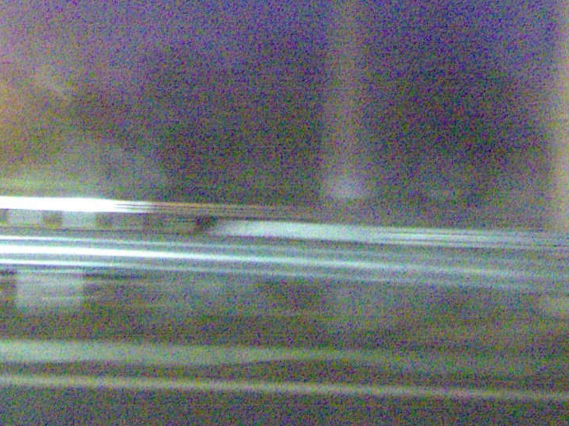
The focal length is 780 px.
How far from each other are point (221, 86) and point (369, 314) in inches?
1233

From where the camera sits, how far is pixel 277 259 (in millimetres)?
6640

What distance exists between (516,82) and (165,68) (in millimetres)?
29390

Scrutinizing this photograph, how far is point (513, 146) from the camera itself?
111ft

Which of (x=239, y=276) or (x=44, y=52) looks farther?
(x=44, y=52)

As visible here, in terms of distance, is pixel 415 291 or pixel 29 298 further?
pixel 415 291

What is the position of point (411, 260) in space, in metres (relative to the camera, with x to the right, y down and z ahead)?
(1.03, 0.38, 6.66)

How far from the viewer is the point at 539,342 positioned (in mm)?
6414

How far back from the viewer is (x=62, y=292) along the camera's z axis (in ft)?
24.1

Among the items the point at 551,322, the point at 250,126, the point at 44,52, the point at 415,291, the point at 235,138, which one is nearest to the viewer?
the point at 551,322

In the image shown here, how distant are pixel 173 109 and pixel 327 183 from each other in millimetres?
38446

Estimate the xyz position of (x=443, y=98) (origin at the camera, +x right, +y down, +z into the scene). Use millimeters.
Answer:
(5813, -4128, 29682)

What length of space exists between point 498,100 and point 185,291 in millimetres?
27207

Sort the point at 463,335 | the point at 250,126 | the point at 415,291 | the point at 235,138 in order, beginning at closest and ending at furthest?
the point at 463,335
the point at 415,291
the point at 235,138
the point at 250,126

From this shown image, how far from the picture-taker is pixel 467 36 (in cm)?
2975

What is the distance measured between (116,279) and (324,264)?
5.69 ft

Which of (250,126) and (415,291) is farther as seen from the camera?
(250,126)

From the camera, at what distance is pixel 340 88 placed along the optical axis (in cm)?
2137

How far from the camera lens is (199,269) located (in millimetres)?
6572

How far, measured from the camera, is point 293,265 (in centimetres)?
660

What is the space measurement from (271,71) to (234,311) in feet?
91.9

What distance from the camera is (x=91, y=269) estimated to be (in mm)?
6570

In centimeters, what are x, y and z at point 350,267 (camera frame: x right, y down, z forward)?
(53, 43, 660)
